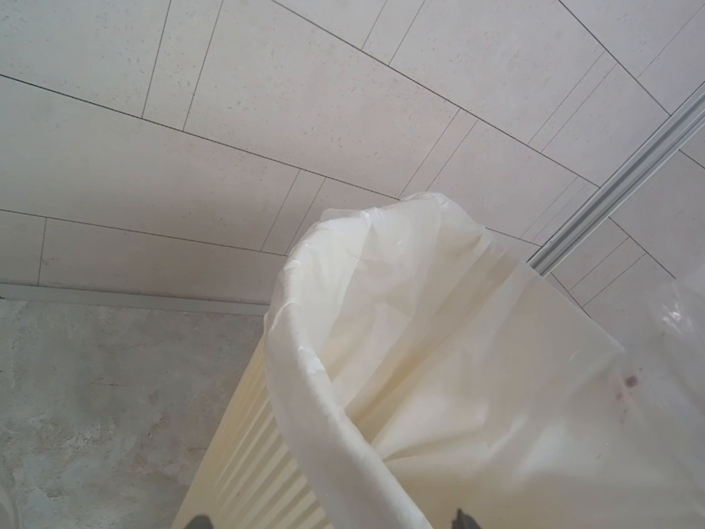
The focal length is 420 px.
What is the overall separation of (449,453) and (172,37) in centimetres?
38.9

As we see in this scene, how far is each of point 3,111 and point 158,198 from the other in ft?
0.470

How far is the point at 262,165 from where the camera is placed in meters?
0.474

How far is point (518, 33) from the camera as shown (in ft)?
1.583

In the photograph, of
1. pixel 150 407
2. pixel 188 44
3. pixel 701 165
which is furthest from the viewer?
pixel 701 165

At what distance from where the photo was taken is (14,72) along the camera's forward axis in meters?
0.334

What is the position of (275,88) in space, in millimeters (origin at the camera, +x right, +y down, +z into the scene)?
(-78, -161, 422)

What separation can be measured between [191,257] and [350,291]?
34.5 cm

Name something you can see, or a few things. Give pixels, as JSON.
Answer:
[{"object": "moldy dried flower tea", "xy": [631, 380]}]

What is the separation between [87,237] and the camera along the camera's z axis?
44.8cm

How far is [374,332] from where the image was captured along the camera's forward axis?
0.939 feet

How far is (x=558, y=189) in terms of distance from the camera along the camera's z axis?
28.25 inches

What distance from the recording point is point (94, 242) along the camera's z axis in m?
0.455

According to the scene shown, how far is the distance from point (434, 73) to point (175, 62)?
10.53 inches

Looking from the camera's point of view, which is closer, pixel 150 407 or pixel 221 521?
pixel 221 521

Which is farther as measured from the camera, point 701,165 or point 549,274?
point 549,274

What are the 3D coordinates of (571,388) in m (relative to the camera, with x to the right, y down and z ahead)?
(0.147, 0.079, 0.288)

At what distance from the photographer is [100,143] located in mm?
393
